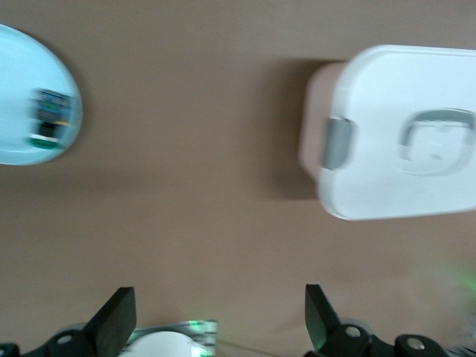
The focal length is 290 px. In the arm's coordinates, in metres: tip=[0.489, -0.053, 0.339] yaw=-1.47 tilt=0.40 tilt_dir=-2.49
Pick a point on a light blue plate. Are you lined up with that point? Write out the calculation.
Light blue plate: at (30, 68)
Going straight down, the gripper lands at: (188, 135)
Gap right in the image ≈ -0.202 m
Gap up in the image ≈ 0.110 m
Image right, in the arm's axes = (cos(yaw), sin(yaw)) = (cos(-1.47), sin(-1.47)) = (0.101, -0.995)
Image up, in the arm's axes = (-sin(yaw), cos(yaw)) = (0.995, 0.101)
Move = gap right * image right + gap up * image up = -0.202 * (0.101, -0.995) + 0.110 * (0.995, 0.101) = (0.089, 0.212) m
Goal = tip + move = (0.489, -0.053) + (0.089, 0.212) = (0.578, 0.159) m
Distance to move = sqrt(0.089^2 + 0.212^2) = 0.230 m
Lined up (within 0.02 m)? 0.230 >= 0.02, so no
